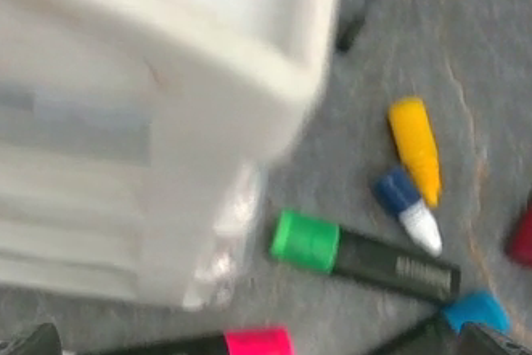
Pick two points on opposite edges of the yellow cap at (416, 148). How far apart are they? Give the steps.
True size ≈ 6.5 cm
Endpoints: (402, 98), (434, 206)
Size in pixels = √((434 − 402)² + (206 − 98)²) = 113 px
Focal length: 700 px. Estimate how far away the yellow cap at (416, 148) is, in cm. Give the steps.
Depth = focal length × true size / size in pixels = 700 × 6.5 / 113 = 40.3 cm
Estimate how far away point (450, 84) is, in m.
0.42
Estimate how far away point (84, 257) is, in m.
0.28
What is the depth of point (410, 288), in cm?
37.4
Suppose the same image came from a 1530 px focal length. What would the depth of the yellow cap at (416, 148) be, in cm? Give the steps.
Depth = focal length × true size / size in pixels = 1530 × 6.5 / 113 = 88.0 cm
